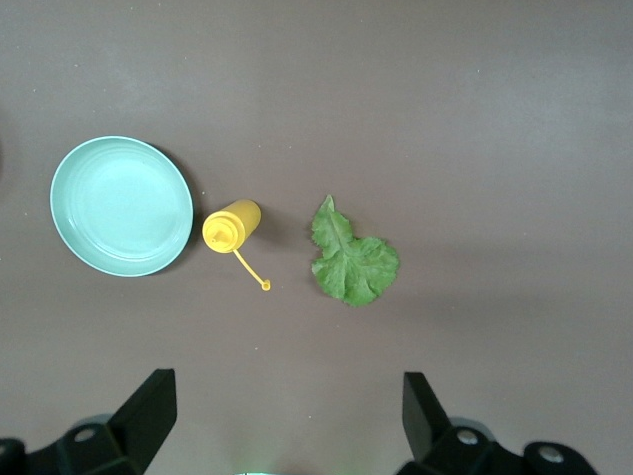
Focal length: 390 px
[INFO] the spot at (x=512, y=45) distance from lens: 20.3 inches
[INFO] lens-to-spot at (x=142, y=106) distance: 21.0 inches
[INFO] the spot at (x=580, y=285) observed depth: 23.2 inches
[INFO] measured distance the spot at (x=539, y=276) to the spot at (x=512, y=45): 13.2 inches
